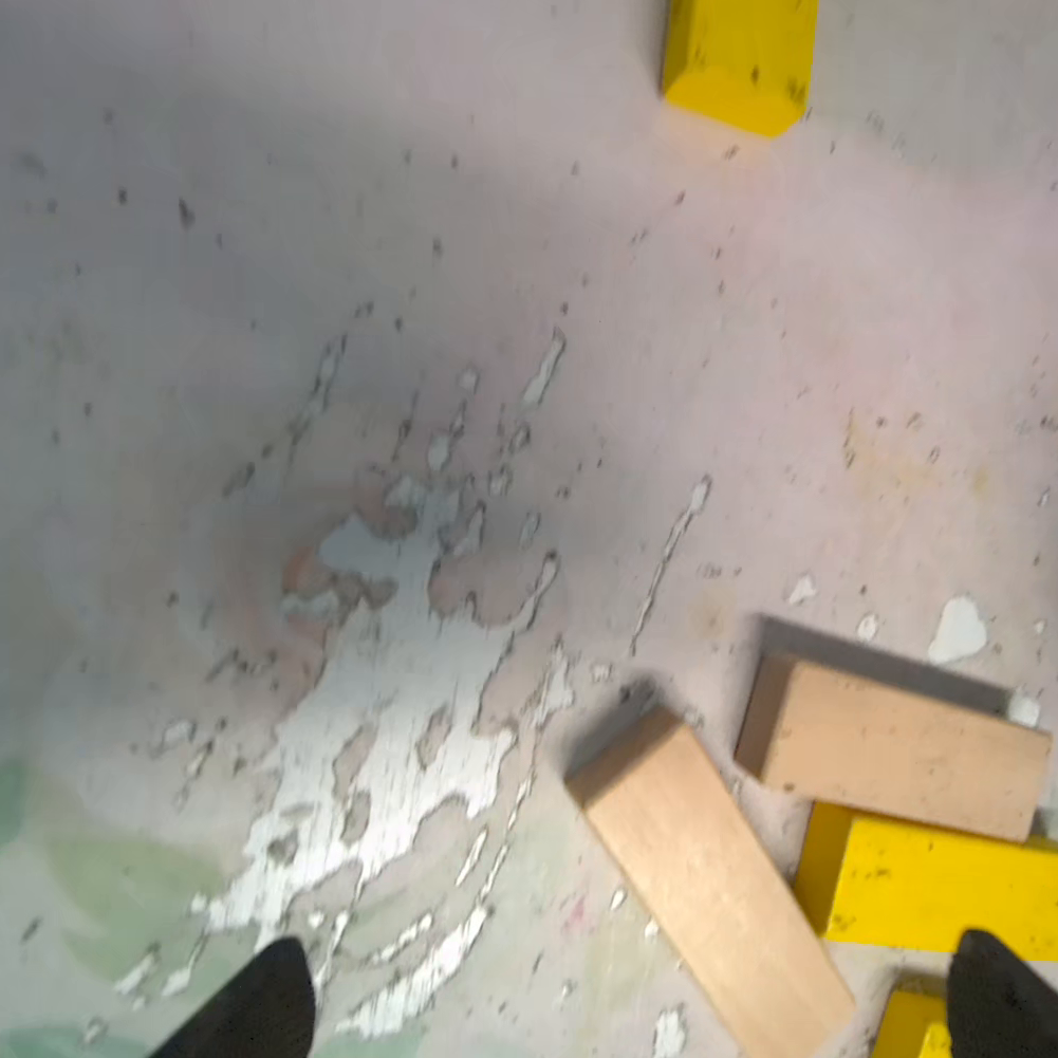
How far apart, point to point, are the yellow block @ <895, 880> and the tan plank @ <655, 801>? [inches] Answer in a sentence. distance from the yellow block @ <895, 880> to the tan plank @ <655, 801> is roughly 2.9 inches
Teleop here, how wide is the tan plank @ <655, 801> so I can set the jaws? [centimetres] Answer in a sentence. To fit around the tan plank @ <655, 801>, the fingers should spread 3.0 centimetres.
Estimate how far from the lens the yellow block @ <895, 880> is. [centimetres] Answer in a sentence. The yellow block @ <895, 880> sits 18.6 centimetres from the camera.
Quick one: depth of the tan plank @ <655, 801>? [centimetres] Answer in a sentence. The z-distance from the camera to the tan plank @ <655, 801> is 16.3 centimetres.
